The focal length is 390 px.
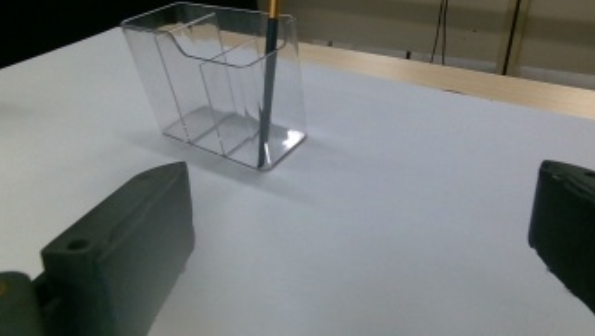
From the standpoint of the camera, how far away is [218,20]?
314mm

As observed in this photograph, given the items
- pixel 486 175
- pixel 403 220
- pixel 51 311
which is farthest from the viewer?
pixel 486 175

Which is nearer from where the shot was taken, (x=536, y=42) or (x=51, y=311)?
(x=51, y=311)

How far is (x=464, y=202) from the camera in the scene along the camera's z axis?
9.67 inches

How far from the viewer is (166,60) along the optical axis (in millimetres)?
287

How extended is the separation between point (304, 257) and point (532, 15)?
1.379m

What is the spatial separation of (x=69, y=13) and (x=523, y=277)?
4.829 feet

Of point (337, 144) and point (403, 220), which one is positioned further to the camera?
point (337, 144)

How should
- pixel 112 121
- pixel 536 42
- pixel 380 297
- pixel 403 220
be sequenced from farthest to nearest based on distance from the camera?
pixel 536 42, pixel 112 121, pixel 403 220, pixel 380 297

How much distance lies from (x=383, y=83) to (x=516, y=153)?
15.4 centimetres

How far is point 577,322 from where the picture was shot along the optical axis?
175mm

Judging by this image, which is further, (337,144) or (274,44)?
(337,144)

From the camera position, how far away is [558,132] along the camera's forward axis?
0.292 metres

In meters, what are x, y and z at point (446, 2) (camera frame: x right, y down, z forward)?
(0.534, -0.592, 1.335)

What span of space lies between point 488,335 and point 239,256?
138mm

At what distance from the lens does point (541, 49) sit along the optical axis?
1264 millimetres

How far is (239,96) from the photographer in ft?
0.864

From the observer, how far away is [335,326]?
0.191 metres

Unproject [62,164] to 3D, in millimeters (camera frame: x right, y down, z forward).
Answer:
(-194, -3, 336)

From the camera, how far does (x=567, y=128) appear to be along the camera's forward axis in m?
0.295

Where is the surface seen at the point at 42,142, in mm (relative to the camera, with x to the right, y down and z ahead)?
(-231, -23, 369)

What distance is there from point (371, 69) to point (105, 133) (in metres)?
0.297
